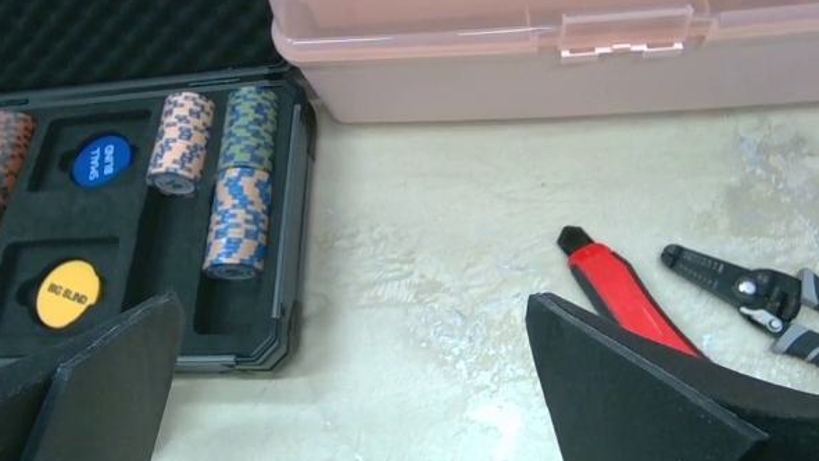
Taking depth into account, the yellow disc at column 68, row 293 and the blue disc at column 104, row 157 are 11.1 cm apart.
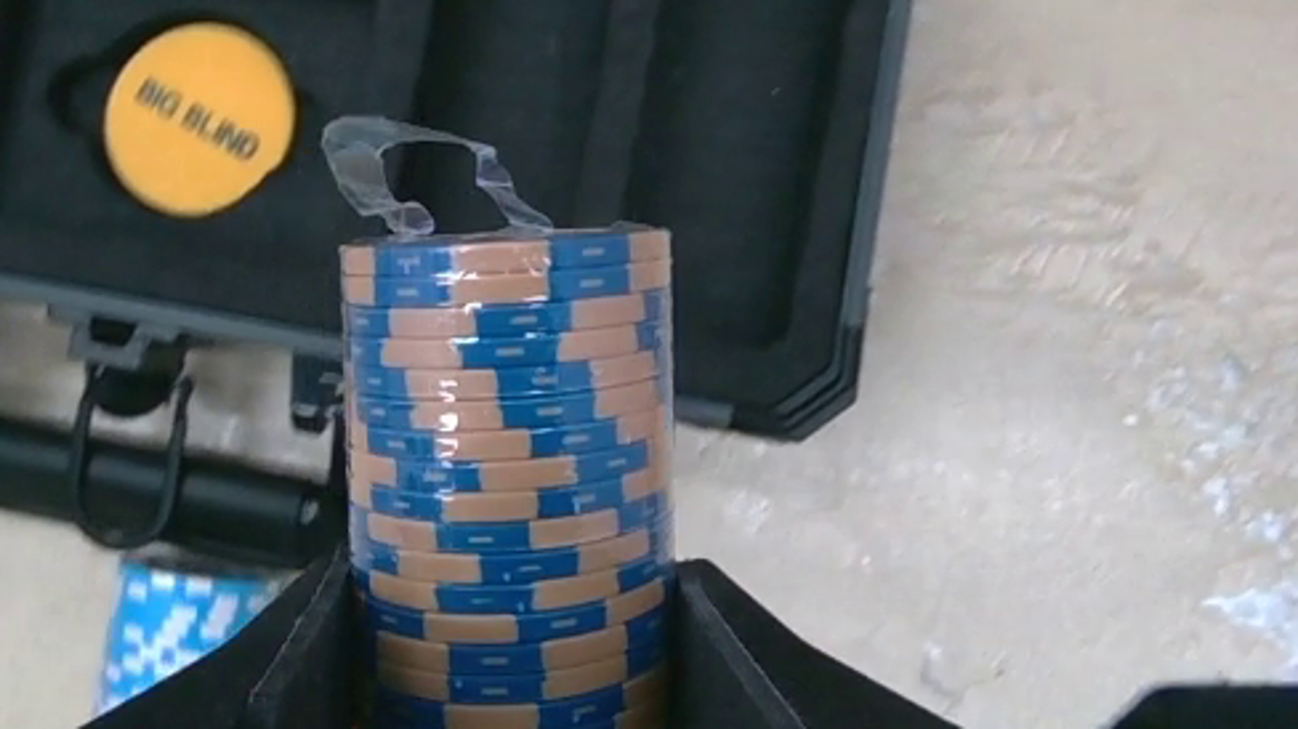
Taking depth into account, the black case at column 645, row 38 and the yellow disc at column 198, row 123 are 11.3 cm apart.
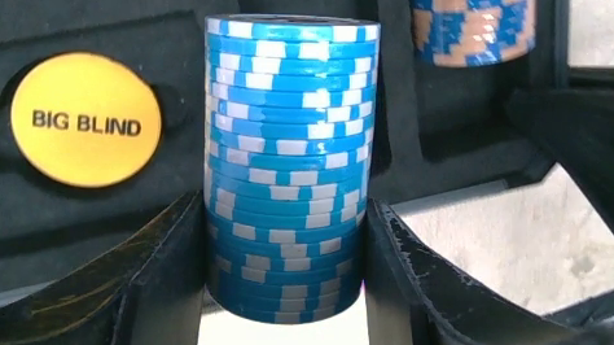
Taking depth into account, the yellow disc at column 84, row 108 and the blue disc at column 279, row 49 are 10.1 cm apart.
